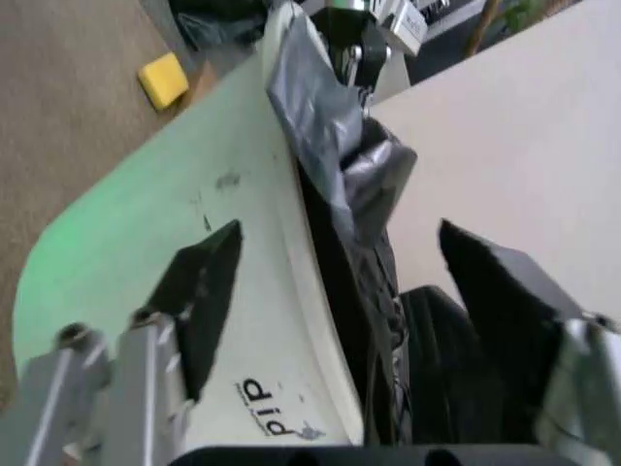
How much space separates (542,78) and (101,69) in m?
0.847

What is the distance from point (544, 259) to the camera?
1.575 feet

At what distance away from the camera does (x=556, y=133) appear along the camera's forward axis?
0.564 m

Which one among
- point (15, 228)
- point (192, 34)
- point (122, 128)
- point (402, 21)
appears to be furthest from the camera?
point (192, 34)

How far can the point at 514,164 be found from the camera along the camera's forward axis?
57.5cm

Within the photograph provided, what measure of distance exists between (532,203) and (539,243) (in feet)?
0.202

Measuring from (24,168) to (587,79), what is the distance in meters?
0.926

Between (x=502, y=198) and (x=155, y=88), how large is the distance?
26.84 inches

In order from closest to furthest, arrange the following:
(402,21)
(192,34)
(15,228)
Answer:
(402,21), (15,228), (192,34)

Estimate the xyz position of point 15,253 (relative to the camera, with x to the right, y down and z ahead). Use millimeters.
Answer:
(-359, 18, 382)

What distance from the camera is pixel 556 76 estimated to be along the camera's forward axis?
0.616 m

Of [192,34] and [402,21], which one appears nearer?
[402,21]

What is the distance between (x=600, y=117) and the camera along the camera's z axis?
0.539 m

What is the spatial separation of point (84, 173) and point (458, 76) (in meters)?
0.780

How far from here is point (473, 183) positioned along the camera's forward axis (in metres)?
0.596

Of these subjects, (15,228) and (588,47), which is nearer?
(15,228)

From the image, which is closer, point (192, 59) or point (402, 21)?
point (402, 21)

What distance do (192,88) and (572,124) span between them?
76.6 centimetres

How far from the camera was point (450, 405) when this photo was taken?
1.381 feet

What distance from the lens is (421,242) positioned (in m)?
0.590

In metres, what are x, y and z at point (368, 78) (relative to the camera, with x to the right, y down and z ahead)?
(0.054, -0.104, 0.281)

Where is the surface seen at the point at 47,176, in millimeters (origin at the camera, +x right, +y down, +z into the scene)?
(-365, -60, 435)

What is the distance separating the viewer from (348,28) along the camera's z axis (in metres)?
0.276
